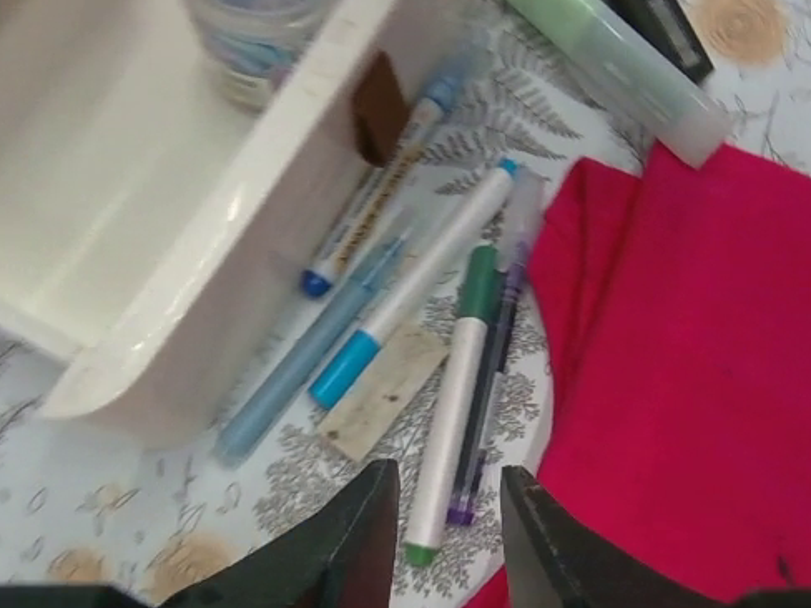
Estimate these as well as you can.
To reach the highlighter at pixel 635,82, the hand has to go right.
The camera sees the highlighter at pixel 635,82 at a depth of two hundred sixty-one millimetres.
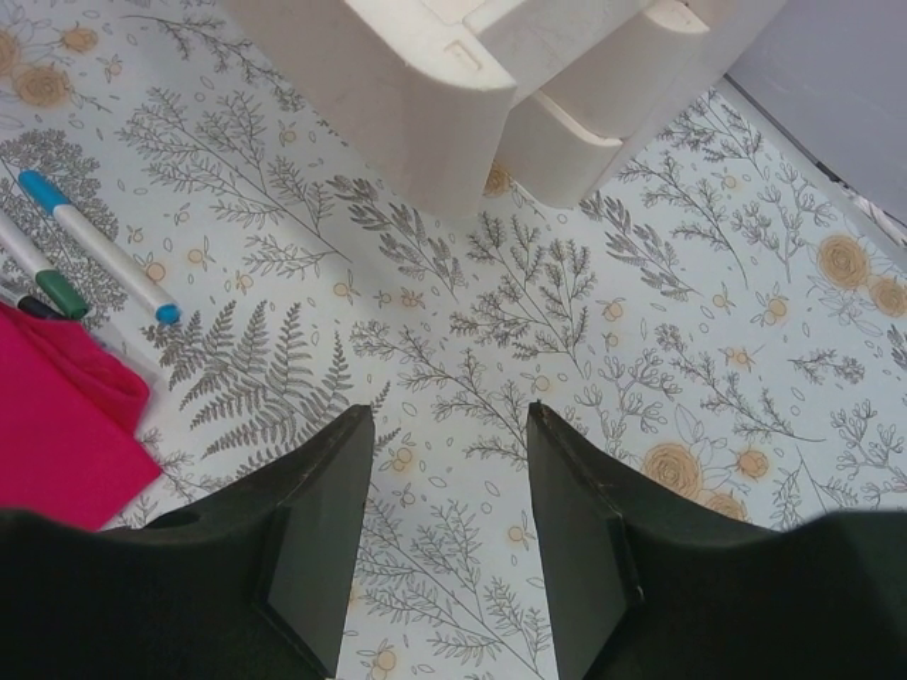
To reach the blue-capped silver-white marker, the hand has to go left.
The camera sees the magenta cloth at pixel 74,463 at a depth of two hundred eighty-six millimetres.
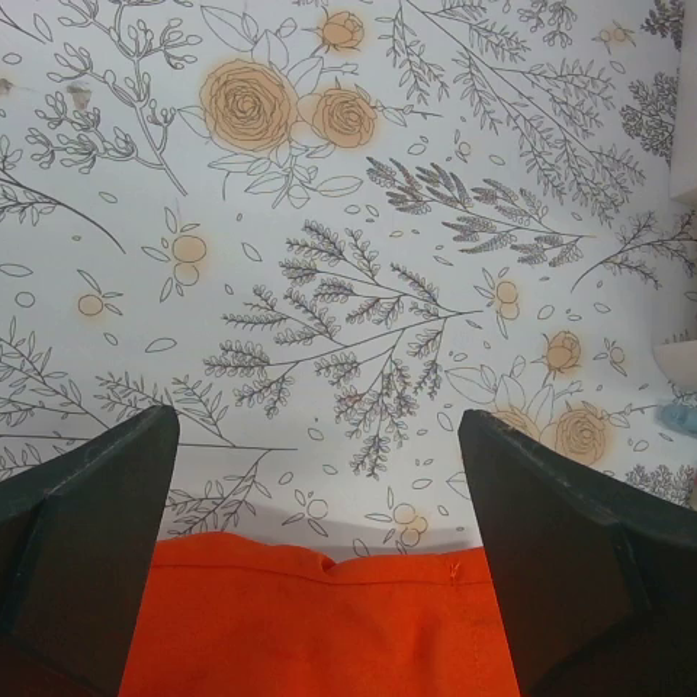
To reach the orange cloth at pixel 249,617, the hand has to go left.
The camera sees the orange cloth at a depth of one hundred eighty-two millimetres.
